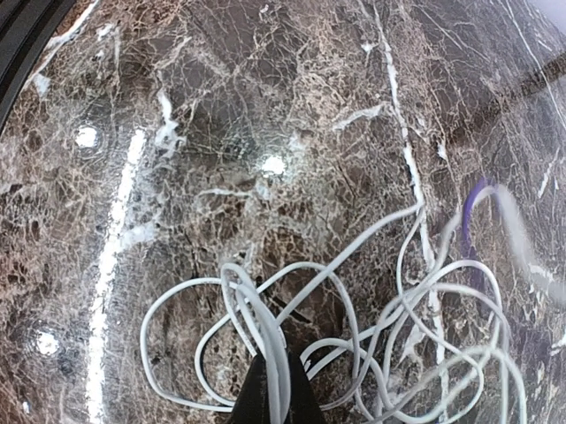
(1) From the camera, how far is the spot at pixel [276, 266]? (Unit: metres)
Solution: ~0.111 metres.
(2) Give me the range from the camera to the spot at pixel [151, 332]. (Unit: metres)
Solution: ~0.097 metres.
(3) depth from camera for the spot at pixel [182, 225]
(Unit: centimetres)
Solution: ~10.8 centimetres.
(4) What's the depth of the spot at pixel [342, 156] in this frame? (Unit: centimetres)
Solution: ~12.8 centimetres.
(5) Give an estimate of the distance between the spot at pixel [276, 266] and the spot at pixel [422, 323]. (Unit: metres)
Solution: ~0.072 metres.
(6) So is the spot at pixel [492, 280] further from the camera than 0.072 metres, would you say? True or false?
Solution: True.
